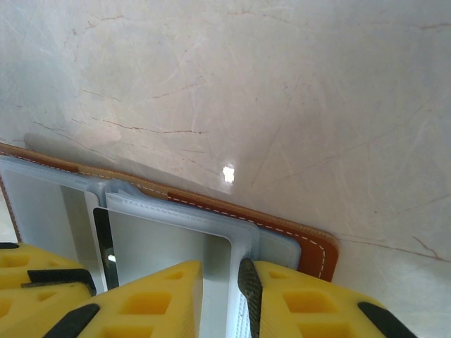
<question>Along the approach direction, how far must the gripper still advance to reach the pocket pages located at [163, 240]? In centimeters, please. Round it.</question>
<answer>1 centimeter in the pointing direction.</answer>
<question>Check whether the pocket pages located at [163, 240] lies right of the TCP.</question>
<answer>No.</answer>
